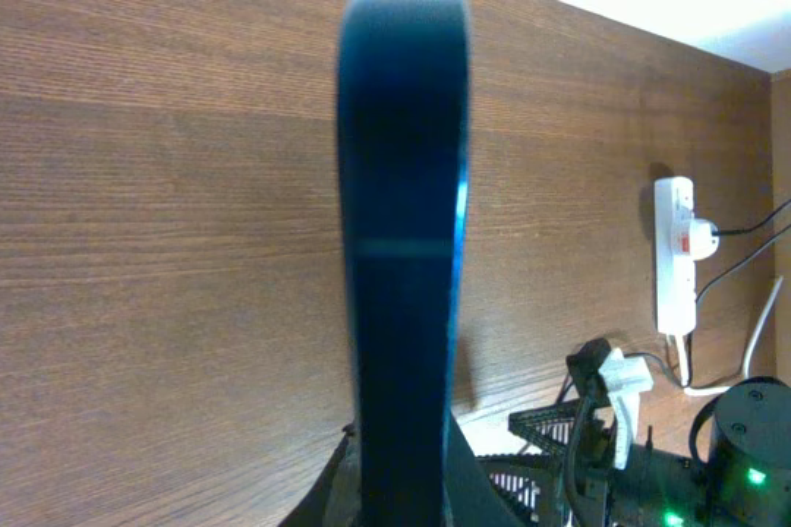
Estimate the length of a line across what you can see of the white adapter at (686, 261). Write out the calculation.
Actual size ≈ 20.8 cm
Edge pixels: (686, 177), (686, 334)
Apparent size = 334 - 177 = 157 px
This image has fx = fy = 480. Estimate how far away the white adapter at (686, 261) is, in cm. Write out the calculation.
Distance = focal length × actual size / apparent size = 480 × 20.8 / 157 = 63.6 cm
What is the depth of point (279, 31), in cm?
33.9
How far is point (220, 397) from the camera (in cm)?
31.8
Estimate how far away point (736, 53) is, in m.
0.733
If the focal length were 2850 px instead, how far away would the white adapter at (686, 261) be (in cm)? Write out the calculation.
Distance = focal length × actual size / apparent size = 2850 × 20.8 / 157 = 377.6 cm
